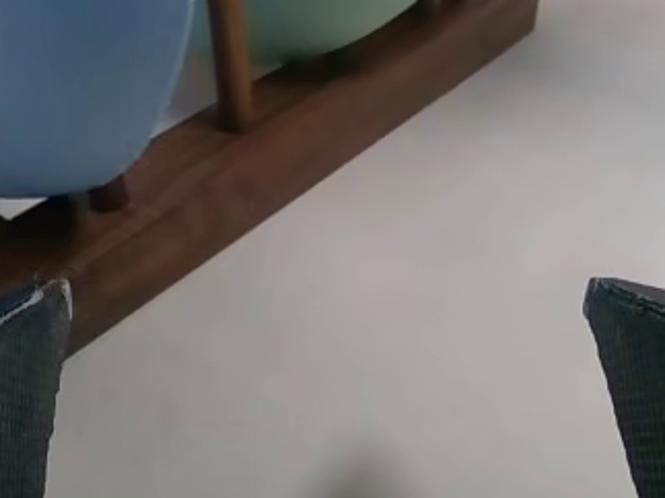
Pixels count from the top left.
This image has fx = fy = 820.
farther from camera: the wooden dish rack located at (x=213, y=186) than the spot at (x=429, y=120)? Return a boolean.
False
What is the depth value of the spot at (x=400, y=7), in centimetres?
Depth: 19.2 centimetres.
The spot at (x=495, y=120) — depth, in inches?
The spot at (x=495, y=120) sits about 8.6 inches away.
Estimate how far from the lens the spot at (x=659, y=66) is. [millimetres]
I'd say 237 millimetres.
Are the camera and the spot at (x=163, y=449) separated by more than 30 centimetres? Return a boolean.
False
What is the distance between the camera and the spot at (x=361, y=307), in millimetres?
Depth: 165 millimetres.
